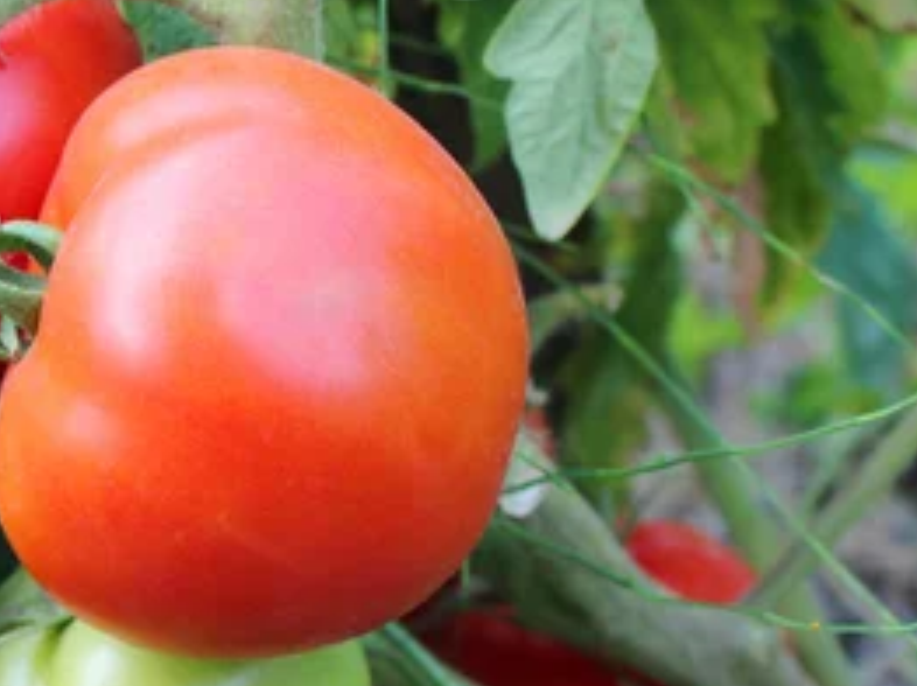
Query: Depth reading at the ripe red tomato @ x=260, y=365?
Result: 40.3 centimeters.
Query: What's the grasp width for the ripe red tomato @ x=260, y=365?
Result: 7.9 centimeters.
